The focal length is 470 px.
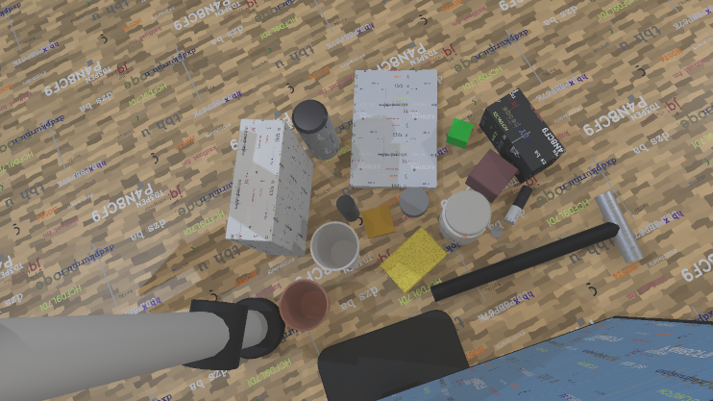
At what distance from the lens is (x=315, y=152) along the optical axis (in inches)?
30.12

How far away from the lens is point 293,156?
0.670m

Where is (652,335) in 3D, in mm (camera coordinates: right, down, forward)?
(280, 127, 434)

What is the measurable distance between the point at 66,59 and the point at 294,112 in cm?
52.4

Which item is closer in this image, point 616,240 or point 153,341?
point 153,341

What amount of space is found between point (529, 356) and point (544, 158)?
0.298m

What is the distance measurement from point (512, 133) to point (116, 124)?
2.257 ft

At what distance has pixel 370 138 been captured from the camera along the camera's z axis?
2.595 feet

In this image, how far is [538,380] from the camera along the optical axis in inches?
16.52

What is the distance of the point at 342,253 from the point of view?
0.763 metres

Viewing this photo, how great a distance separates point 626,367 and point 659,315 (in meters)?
0.416

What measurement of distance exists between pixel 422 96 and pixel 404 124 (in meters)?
0.059

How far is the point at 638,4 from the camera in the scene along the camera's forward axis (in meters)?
0.806

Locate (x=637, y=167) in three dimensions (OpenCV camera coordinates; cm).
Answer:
(45.4, -5.3, 74.6)

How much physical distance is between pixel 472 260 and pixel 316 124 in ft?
1.060

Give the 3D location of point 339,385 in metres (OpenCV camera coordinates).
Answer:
(-0.025, 0.280, 0.715)

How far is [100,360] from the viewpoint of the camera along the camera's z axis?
13.23 inches

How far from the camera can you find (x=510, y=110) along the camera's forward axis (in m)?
0.712

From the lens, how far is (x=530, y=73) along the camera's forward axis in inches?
31.48
